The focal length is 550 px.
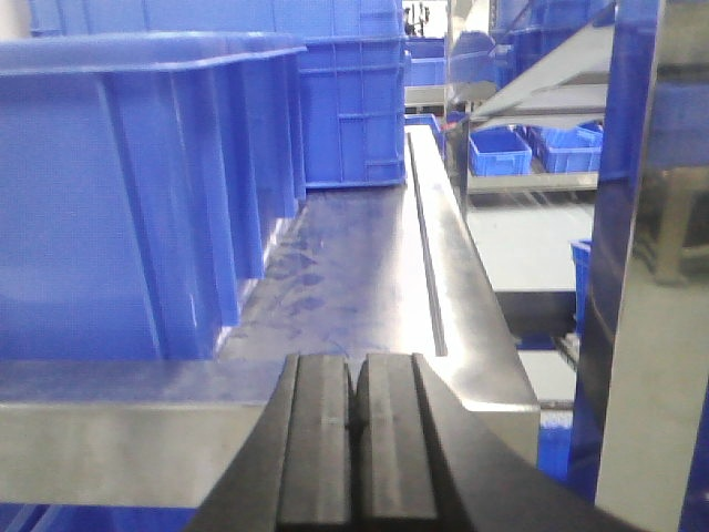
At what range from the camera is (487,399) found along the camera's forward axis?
9.37 inches

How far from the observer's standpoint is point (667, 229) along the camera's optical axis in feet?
0.715

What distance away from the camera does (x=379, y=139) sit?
2.083 ft

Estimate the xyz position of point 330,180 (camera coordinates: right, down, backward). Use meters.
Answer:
(-0.029, -0.083, -0.659)

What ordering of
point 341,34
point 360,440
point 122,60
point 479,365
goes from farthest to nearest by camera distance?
1. point 341,34
2. point 479,365
3. point 122,60
4. point 360,440

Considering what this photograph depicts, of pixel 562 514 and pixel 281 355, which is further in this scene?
pixel 281 355

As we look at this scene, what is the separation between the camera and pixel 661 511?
26.8cm

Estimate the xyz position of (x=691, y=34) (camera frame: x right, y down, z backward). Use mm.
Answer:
(119, -76, -195)

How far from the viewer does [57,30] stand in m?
0.620

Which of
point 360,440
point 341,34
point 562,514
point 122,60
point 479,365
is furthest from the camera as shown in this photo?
point 341,34

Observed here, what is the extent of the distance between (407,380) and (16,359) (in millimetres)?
276

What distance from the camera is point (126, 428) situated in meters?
0.250

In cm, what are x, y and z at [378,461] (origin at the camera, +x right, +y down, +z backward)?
(0.3, 3.1, -8.1)

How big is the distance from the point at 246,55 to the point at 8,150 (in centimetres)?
13.4

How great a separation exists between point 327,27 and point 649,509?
513 mm

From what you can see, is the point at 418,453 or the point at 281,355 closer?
the point at 418,453

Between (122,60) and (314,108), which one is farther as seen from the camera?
(314,108)

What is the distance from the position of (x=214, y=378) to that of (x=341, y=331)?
98 millimetres

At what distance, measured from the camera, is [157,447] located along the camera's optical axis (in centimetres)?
25.2

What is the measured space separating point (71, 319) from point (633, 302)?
269 millimetres

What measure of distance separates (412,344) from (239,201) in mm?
143

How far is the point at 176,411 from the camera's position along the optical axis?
0.804 feet

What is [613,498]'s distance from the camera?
10.13 inches
